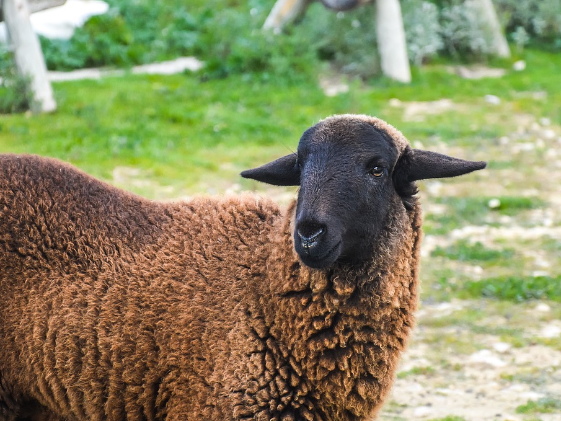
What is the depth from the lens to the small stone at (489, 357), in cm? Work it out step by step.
Opposite edges: (470, 355), (506, 363)
Real size across the view ≈ 29.3 cm
Size in the image = sqrt((506 - 470)^2 + (363 - 355)^2) = 37 px
Focal length ≈ 1720 px
Depth = focal length * real size / size in the image = 1720 * 29.3 / 37 = 1362.1 cm
